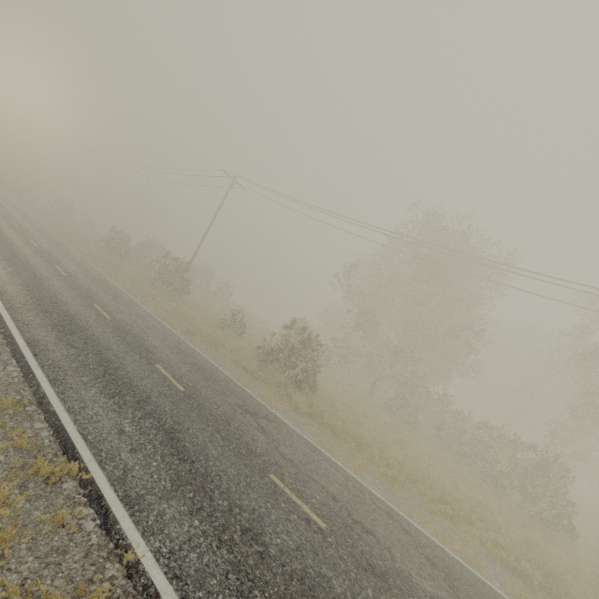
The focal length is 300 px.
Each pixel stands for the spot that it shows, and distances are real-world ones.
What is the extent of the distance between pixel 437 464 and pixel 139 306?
18832mm

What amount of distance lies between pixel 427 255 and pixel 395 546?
62.7 ft

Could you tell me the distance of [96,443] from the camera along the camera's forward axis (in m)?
6.18

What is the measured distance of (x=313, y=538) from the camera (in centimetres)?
632

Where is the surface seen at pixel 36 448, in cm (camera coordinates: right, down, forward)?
(-491, 279, 560)

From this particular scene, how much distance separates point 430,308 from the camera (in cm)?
2122

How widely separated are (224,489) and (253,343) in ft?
52.8

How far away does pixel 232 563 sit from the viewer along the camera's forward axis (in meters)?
5.00

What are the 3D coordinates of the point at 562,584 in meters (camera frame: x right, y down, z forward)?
(7.85, 8.49, 8.92)

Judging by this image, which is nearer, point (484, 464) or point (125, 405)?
point (125, 405)

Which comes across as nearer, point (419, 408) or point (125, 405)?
point (125, 405)

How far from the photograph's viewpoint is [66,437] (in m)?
6.02

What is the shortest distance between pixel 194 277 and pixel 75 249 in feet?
48.1

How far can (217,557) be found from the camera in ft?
16.4

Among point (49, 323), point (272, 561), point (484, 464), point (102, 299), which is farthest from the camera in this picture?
point (484, 464)

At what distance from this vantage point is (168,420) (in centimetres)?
794

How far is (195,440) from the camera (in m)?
7.67

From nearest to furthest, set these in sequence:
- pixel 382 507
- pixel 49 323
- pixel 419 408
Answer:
pixel 382 507 → pixel 49 323 → pixel 419 408

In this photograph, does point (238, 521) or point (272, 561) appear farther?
point (238, 521)

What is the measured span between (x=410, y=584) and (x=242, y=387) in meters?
8.55

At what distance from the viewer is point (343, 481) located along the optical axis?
9344 mm
